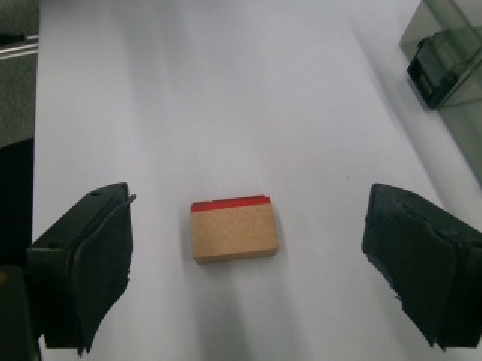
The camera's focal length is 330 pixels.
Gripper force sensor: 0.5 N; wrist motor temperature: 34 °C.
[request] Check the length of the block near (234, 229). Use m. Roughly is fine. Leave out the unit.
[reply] 0.04
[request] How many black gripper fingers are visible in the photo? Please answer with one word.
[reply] Two
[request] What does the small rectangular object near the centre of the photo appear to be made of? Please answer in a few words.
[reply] Wood, by its appearance
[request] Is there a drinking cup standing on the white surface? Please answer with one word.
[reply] No
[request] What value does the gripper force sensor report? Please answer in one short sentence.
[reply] The gripper force sensor reports 0.5 N.
